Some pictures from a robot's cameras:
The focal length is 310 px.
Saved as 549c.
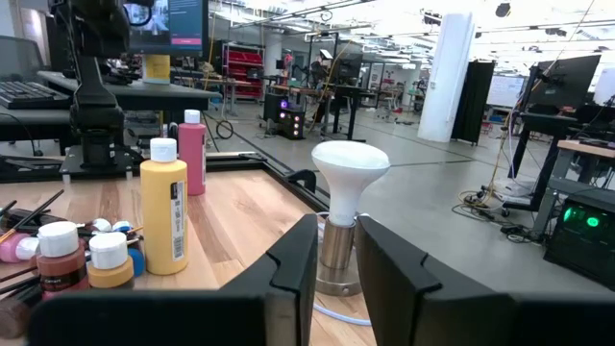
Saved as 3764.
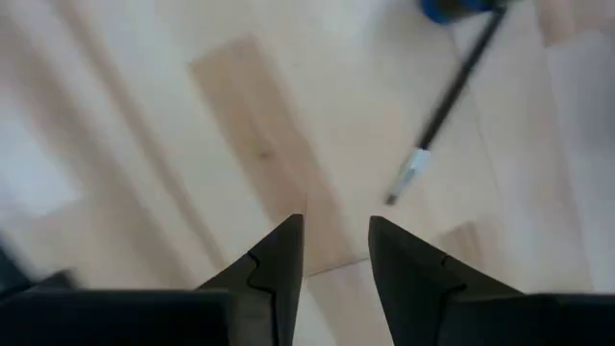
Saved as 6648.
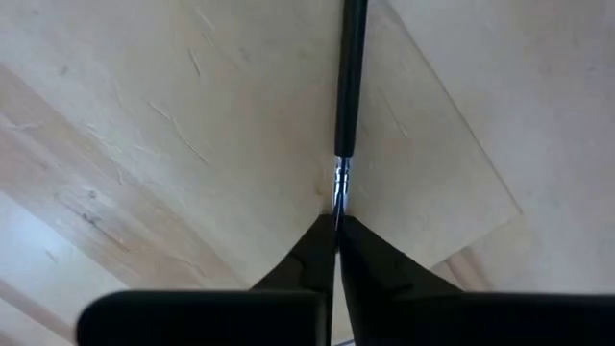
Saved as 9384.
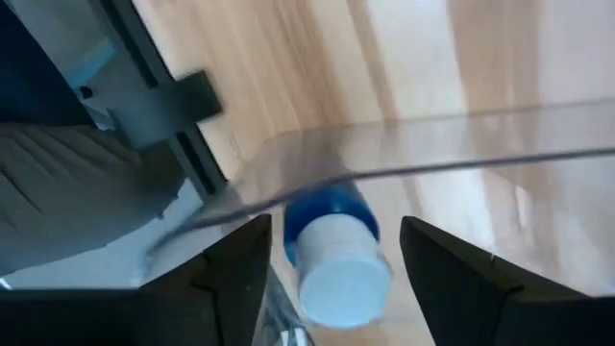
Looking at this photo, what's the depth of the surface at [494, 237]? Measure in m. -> 0.20 metres
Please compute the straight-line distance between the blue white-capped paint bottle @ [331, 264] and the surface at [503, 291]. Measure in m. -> 0.04 metres
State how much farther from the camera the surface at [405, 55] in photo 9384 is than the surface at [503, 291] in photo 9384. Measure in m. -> 0.10 metres
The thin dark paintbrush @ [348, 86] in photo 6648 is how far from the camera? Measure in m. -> 0.08 metres
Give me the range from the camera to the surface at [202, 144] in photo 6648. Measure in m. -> 0.08 metres
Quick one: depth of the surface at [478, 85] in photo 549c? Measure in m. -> 6.15 metres
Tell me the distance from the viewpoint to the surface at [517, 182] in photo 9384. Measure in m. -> 0.18 metres
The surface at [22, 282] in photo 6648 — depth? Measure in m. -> 0.10 metres
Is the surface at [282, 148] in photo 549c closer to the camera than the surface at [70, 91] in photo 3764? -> no
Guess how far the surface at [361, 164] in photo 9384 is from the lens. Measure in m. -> 0.18 metres
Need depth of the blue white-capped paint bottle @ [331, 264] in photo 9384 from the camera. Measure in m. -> 0.08 metres
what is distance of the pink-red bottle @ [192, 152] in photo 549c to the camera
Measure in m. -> 0.59 metres
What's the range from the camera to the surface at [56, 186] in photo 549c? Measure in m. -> 0.58 metres
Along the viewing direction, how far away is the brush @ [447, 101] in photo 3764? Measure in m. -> 0.17 metres
